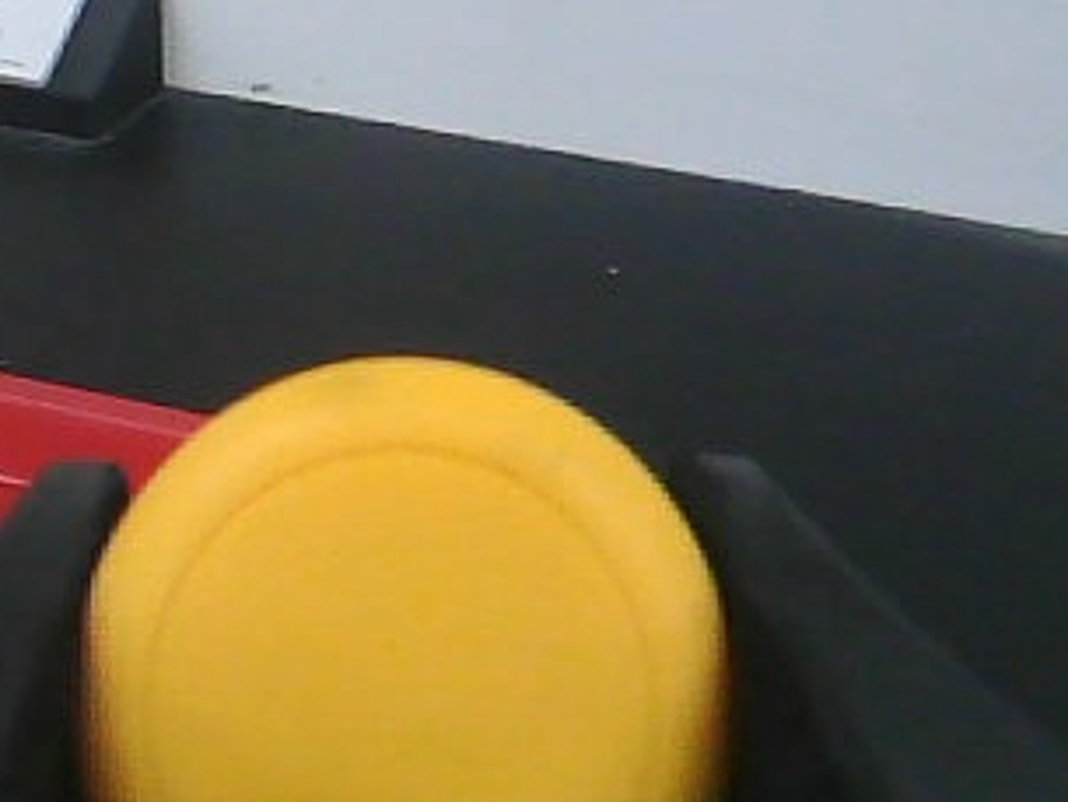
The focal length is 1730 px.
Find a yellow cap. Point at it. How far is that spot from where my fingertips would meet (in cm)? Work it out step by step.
Where the fingertips would meet: pixel (391, 590), depth ≈ 12.0 cm
Yellow cap: pixel (407, 625), depth ≈ 9.4 cm
Ahead = object depth − fingertip depth = 9.4 − 12.0 = -2.6 cm
Right of the fingertips ≈ 0.1 cm
Down from the fingertips ≈ -0.5 cm
Total distance = √(ahead² + right² + down²) = √((-2.6)² + 0.1² + (-0.5)²) = 2.6 cm
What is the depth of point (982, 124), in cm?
86.7
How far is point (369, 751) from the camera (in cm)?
8.7
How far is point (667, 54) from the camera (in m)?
0.899
